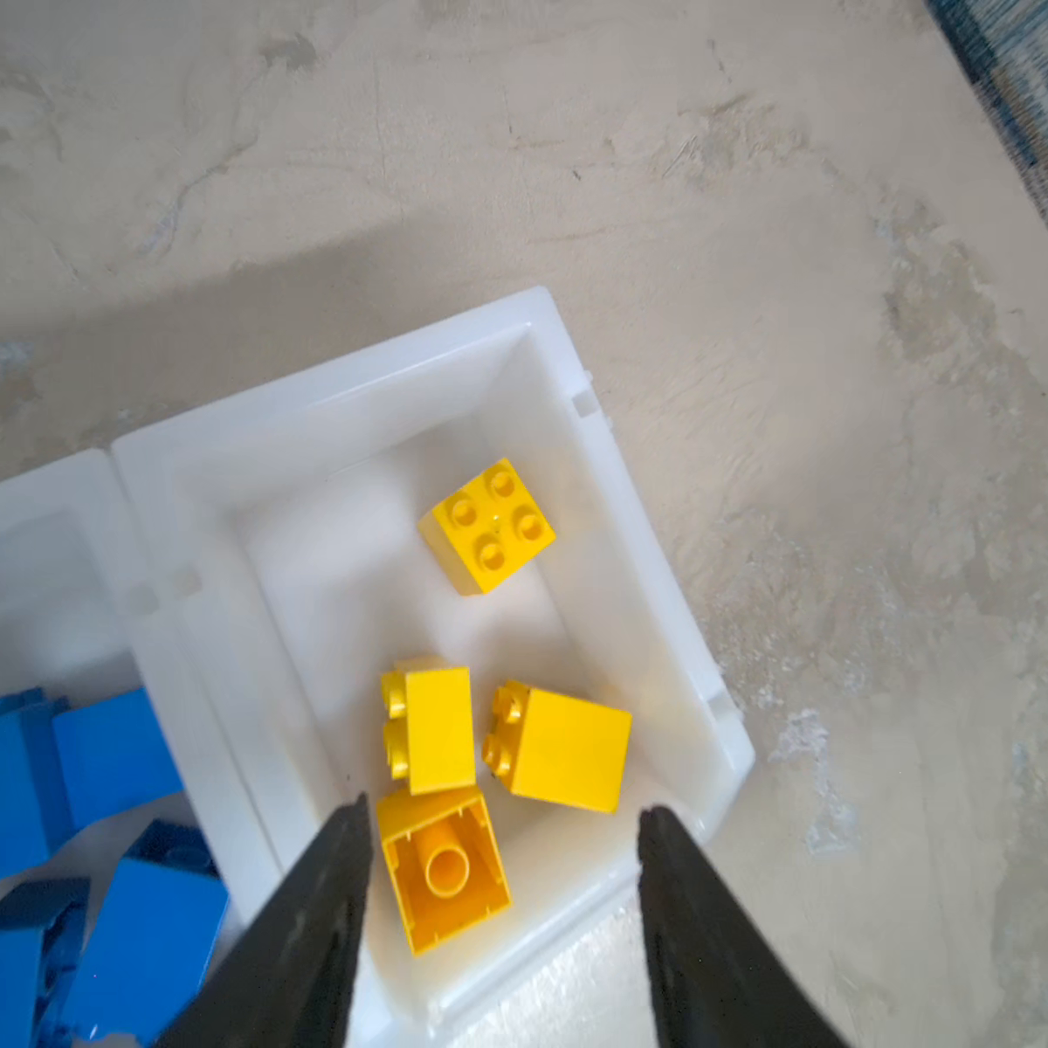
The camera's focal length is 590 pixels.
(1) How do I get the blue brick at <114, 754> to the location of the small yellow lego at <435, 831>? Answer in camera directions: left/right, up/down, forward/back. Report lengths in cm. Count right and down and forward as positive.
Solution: +9.6, +2.1, -0.1
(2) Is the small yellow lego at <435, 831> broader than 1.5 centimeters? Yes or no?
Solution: Yes.
